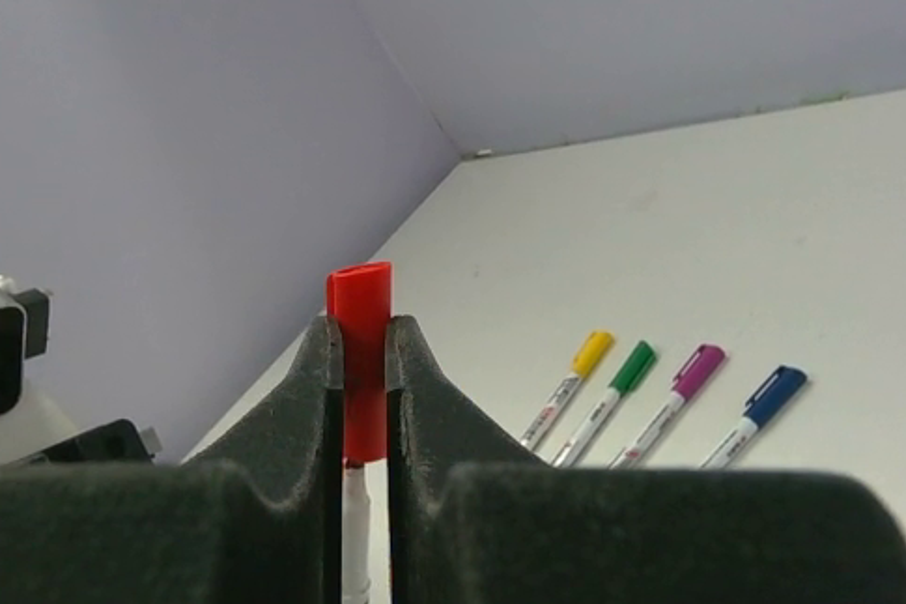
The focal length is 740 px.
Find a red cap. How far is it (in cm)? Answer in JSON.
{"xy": [357, 290], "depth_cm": 14.1}
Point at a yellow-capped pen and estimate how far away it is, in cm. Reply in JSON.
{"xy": [587, 359], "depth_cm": 52.0}
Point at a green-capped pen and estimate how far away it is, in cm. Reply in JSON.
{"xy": [641, 359], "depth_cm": 48.9}
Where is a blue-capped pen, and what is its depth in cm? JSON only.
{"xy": [785, 382], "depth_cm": 40.3}
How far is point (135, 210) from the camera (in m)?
0.824
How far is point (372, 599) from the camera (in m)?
0.479
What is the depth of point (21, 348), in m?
0.232
